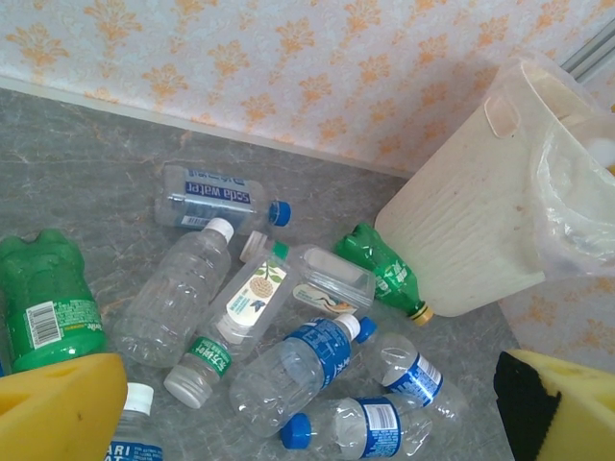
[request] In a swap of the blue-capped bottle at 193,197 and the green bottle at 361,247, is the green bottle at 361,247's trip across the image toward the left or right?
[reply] left
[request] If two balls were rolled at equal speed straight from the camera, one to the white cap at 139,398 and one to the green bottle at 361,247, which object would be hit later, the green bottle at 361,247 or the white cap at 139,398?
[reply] the green bottle
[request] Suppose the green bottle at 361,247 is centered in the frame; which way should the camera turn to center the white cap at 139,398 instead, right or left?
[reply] left
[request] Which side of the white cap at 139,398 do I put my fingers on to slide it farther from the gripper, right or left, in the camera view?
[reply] right
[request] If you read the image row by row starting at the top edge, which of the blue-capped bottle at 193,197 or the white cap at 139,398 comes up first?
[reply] the blue-capped bottle
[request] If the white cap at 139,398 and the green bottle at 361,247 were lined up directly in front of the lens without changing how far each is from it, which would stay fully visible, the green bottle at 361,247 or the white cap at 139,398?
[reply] the white cap
